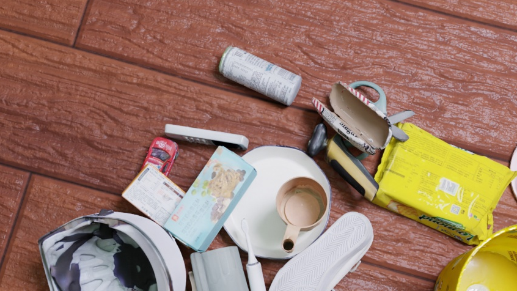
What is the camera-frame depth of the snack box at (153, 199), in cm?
99.9
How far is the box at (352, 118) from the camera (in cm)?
97.4
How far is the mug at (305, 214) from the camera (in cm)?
93.4
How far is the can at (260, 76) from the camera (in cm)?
103.3
